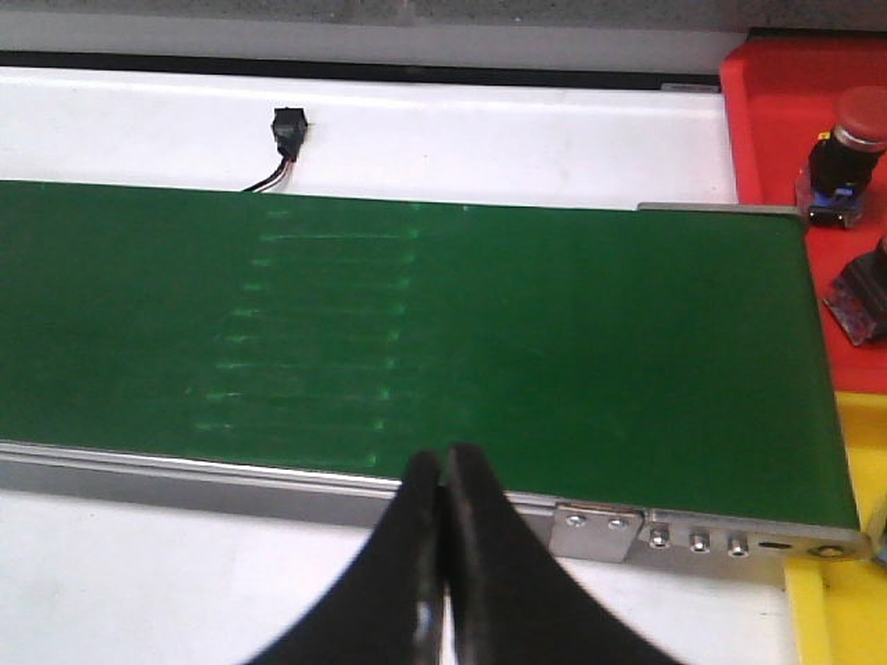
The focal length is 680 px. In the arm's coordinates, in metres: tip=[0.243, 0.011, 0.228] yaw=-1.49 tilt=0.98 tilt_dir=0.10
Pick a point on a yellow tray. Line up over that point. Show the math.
Yellow tray: pixel (839, 599)
Where the gripper would land: (472, 661)
Offset right in the picture ≈ 0.160 m
Offset up in the picture ≈ 0.032 m
Picture right, in the arm's axes = (cos(yaw), sin(yaw)) = (cos(-1.49), sin(-1.49)) = (0.081, -0.997)
Picture up, in the arm's axes = (-sin(yaw), cos(yaw)) = (0.997, 0.081)
Move = offset right * picture right + offset up * picture up = 0.160 * (0.081, -0.997) + 0.032 * (0.997, 0.081) = (0.045, -0.157) m
Target = tip + move = (0.243, 0.011) + (0.045, -0.157) = (0.288, -0.146) m
Distance to move = sqrt(0.045^2 + (-0.157)^2) = 0.163 m
Already lined up (within 0.02 m)? 0.163 >= 0.02, so no
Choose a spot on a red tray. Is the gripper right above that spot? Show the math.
Red tray: pixel (783, 83)
Where the gripper would land: (472, 661)
Offset right in the picture ≈ 0.219 m
Offset up in the picture ≈ 0.349 m
Picture right, in the arm's axes = (cos(yaw), sin(yaw)) = (cos(-1.49), sin(-1.49)) = (0.081, -0.997)
Picture up, in the arm's axes = (-sin(yaw), cos(yaw)) = (0.997, 0.081)
Move = offset right * picture right + offset up * picture up = 0.219 * (0.081, -0.997) + 0.349 * (0.997, 0.081) = (0.366, -0.190) m
Target = tip + move = (0.243, 0.011) + (0.366, -0.190) = (0.609, -0.179) m
Distance to move = sqrt(0.366^2 + (-0.190)^2) = 0.412 m
Lined up (within 0.02 m)? 0.412 >= 0.02, so no
